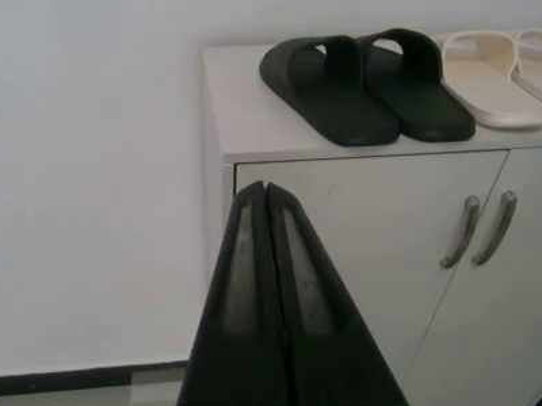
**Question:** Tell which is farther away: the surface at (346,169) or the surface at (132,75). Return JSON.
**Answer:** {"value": "surface at (132,75)"}

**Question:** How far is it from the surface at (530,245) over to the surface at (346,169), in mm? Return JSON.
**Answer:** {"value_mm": 234}

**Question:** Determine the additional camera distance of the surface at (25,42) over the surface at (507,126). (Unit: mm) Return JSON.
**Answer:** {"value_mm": 106}

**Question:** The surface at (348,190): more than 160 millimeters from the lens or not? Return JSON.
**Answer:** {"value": true}

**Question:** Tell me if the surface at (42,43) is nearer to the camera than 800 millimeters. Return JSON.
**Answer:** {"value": true}

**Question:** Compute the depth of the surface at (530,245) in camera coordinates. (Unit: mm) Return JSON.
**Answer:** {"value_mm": 453}

